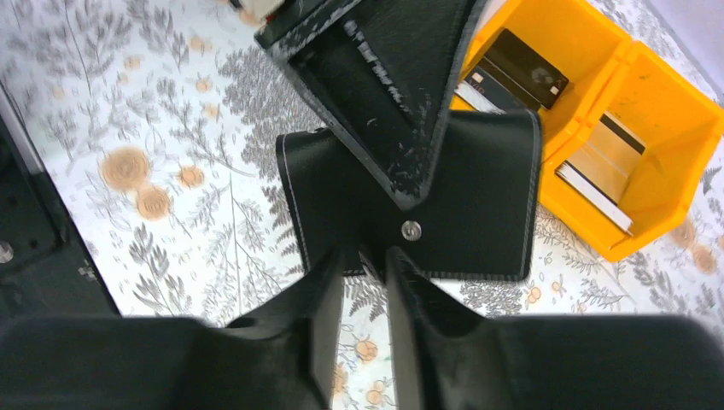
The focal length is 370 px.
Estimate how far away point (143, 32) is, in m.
0.359
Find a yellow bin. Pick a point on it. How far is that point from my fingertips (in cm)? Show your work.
Where the fingertips would meet: pixel (363, 254), depth: about 14.9 cm
Yellow bin: pixel (669, 114), depth: about 38.0 cm
Ahead = object depth - fingertip depth = 38.0 - 14.9 = 23.1 cm
Right of the fingertips: about 31.8 cm
Down from the fingertips: about -11.6 cm
Straight-line distance = sqrt(ahead^2 + right^2 + down^2) = sqrt(23.1^2 + 31.8^2 + (-11.6)^2) = 41.0 cm
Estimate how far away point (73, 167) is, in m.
0.319
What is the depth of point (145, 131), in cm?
33.7
